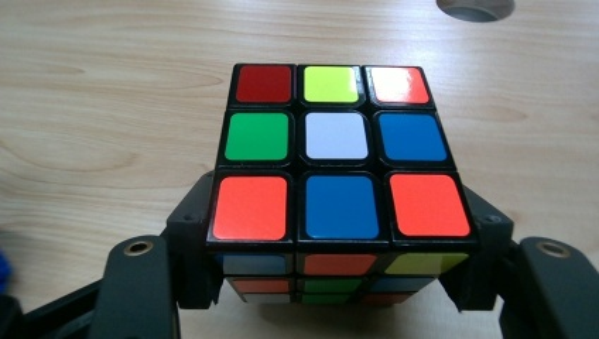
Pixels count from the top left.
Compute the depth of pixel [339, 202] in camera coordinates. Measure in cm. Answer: 6.4 cm
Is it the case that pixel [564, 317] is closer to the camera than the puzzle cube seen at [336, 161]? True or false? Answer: true
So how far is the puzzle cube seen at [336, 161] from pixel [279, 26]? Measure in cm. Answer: 17.1 cm
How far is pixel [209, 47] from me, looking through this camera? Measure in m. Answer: 0.202 m
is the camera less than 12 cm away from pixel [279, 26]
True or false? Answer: false
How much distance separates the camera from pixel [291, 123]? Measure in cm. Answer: 7.6 cm
